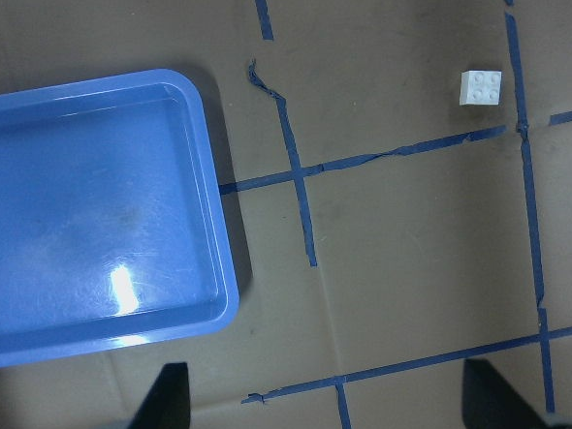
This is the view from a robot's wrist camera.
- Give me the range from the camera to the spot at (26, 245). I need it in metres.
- Around 0.473 m
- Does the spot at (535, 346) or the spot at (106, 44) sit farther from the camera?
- The spot at (535, 346)
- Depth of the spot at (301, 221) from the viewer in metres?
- Around 0.472 m
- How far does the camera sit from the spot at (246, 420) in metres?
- Around 0.518 m
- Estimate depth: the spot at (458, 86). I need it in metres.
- Around 0.446 m
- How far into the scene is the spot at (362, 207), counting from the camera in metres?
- Around 0.470 m
